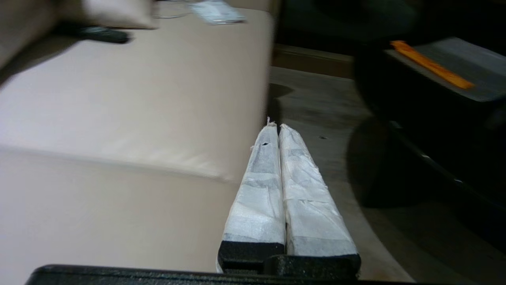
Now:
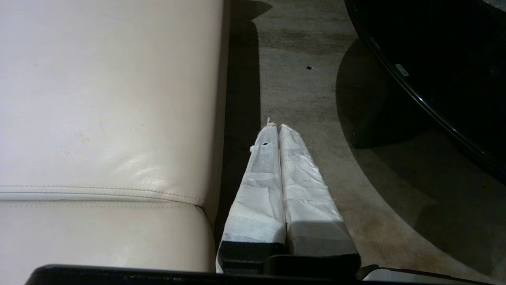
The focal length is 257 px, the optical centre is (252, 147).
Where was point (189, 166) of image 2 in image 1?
[243, 163]
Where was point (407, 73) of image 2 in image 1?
[400, 127]
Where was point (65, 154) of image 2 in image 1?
[160, 144]
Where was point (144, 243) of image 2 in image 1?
[210, 202]
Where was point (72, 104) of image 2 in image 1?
[167, 117]
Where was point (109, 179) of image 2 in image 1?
[188, 162]
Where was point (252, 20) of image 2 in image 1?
[278, 98]
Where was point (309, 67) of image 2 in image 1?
[323, 137]
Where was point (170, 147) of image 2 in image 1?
[231, 149]
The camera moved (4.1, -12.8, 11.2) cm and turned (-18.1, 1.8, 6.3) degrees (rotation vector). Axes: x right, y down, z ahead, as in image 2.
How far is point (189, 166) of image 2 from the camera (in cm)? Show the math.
Same point in image 1: (243, 163)
Lens distortion: small
With the camera's turn undone = (243, 163) rotated by (18.1, -1.8, -6.3) degrees = (232, 82)
Disparity in y = 82 - 166 = -84 px
Pixels from centre = 82 - 147 = -65 px
Depth = (focal length * move down - pixels from centre * move ahead) / disparity = (257 * (-12.8) - (-65) * 11.2) / (-84) = (-3289.6 - (-728)) / (-84) = -2561.6 / (-84) = 30.5 cm
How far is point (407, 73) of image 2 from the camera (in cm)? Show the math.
Same point in image 1: (400, 127)
Lens distortion: small
With the camera's turn undone = (400, 127) rotated by (18.1, -1.8, -6.3) degrees = (394, 24)
Disparity in y = 24 - 73 = -49 px
Pixels from centre = 24 - 147 = -123 px
Depth = (focal length * move down - pixels from centre * move ahead) / disparity = (257 * (-12.8) - (-123) * 11.2) / (-49) = (-3289.6 - (-1377.6)) / (-49) = -1912 / (-49) = 39.0 cm
